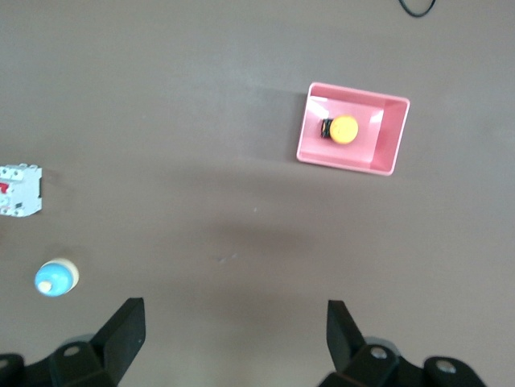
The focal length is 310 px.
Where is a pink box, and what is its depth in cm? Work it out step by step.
Location: (380, 114)
Edge pixels: (303, 120), (401, 138)
Size in the image = √((401 - 303)² + (138 - 120)²) = 100 px
Physical size ≈ 15.0 cm
Distance from the camera = focal length × physical size / size in the image = 310 × 15.0 / 100 = 46.5 cm
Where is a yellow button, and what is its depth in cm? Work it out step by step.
Location: (344, 125)
Edge pixels: (343, 115), (343, 143)
Size in the image = 143 - 115 = 28 px
Physical size ≈ 3.8 cm
Distance from the camera = focal length × physical size / size in the image = 310 × 3.8 / 28 = 42.1 cm
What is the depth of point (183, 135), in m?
0.51
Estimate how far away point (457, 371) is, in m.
0.09
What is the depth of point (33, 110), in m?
0.50
